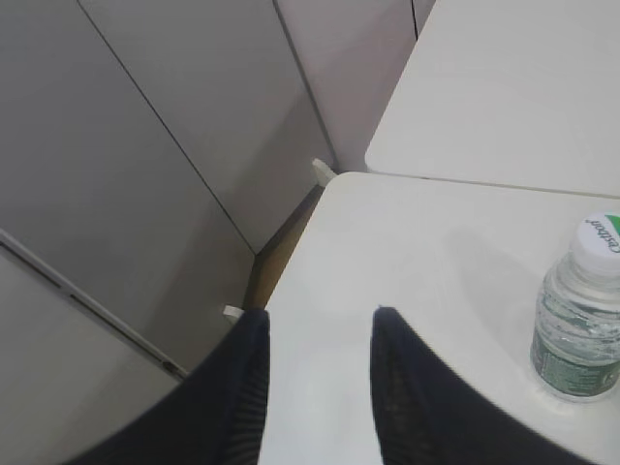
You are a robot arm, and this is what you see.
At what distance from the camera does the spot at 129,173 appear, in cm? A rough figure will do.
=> 94 cm
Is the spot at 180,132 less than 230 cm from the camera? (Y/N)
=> Y
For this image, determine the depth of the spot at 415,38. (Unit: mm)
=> 1102 mm
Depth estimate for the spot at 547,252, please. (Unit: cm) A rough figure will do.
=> 44 cm
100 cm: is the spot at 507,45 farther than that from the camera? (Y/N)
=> N
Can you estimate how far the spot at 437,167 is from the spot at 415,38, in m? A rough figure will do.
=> 0.67 m
